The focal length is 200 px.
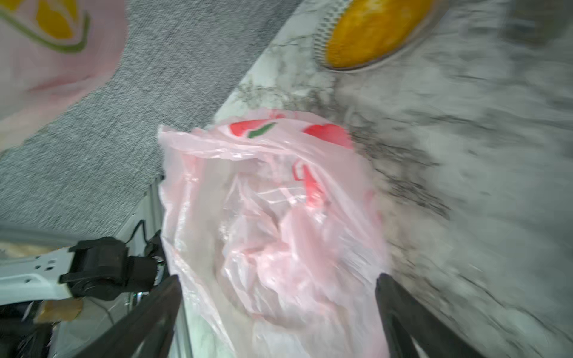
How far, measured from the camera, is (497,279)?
6.77 inches

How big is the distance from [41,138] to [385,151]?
0.747 metres

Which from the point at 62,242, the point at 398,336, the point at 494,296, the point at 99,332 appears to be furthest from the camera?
the point at 62,242

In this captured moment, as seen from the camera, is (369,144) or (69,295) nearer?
(369,144)

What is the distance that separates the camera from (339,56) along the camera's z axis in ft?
1.044

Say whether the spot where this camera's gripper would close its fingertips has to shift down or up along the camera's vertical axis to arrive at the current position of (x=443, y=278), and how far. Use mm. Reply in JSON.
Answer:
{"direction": "down", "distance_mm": 43}

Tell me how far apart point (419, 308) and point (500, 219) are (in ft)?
0.633

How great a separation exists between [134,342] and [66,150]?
0.678 m

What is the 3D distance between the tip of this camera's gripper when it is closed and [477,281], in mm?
198

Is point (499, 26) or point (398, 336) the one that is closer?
point (398, 336)

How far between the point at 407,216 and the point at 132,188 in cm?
74.0

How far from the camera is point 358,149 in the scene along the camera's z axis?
11.57 inches

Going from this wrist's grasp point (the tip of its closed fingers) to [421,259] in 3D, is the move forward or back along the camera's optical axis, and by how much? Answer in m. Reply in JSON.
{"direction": "forward", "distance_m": 0.110}

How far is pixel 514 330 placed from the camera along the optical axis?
0.157 metres

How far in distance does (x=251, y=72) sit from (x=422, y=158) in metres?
0.491

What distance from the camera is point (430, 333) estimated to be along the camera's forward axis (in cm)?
6.3

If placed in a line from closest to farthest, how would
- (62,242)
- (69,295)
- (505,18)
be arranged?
(505,18)
(69,295)
(62,242)

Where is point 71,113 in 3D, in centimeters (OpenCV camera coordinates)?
(-50.5, -13.5, 48.6)

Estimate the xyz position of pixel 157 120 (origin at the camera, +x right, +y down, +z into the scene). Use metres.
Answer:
(-0.349, -0.142, 0.574)

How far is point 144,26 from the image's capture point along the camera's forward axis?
480 millimetres

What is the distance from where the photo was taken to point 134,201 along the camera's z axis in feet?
2.173

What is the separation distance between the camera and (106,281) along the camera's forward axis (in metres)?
0.350

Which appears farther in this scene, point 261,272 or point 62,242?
point 62,242

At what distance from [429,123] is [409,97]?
5.0 cm

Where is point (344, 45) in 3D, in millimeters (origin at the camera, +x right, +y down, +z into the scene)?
(101, -184, 307)

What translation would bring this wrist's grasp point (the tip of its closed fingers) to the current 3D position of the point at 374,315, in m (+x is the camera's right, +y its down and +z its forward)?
(0.087, 0.070, 0.088)

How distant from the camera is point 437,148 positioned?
0.237 meters
